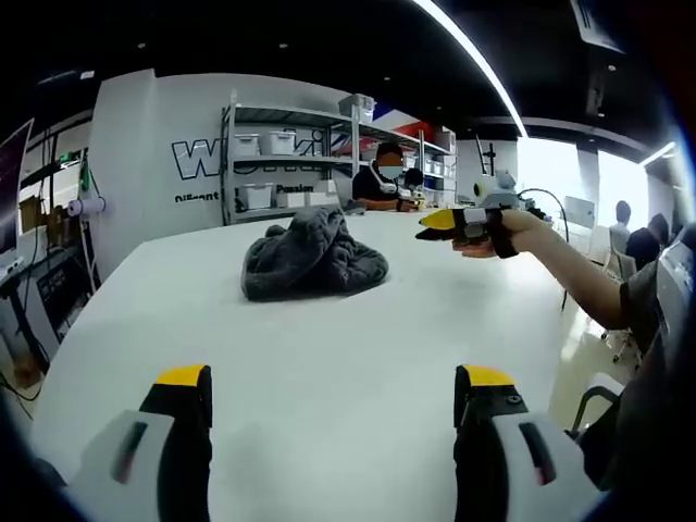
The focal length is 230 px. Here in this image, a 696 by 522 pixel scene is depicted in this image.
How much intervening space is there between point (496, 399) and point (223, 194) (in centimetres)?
278.2

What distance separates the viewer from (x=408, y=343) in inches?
8.76

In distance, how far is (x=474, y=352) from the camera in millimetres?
195

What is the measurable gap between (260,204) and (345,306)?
221.5cm

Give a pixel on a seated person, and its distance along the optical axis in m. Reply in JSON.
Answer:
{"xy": [381, 179], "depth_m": 1.666}

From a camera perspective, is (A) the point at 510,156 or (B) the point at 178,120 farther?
(A) the point at 510,156

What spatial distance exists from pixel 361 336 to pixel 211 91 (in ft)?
9.98

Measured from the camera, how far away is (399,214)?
4.137 ft

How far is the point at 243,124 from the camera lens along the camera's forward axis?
2143mm

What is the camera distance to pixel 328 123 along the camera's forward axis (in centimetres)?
259.6

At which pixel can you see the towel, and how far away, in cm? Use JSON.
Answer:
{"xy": [314, 258], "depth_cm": 30.5}

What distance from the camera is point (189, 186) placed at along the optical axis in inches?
79.26

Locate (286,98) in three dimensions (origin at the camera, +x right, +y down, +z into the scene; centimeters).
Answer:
(-75.3, -218.6, 239.3)

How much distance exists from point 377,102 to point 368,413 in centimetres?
448.5

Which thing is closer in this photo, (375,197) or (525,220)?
(525,220)

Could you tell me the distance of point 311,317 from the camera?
0.27 m

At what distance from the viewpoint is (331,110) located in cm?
284.2

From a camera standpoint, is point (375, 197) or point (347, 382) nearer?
point (347, 382)

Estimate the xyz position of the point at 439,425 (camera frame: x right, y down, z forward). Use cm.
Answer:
(7.0, 11.7, 12.4)
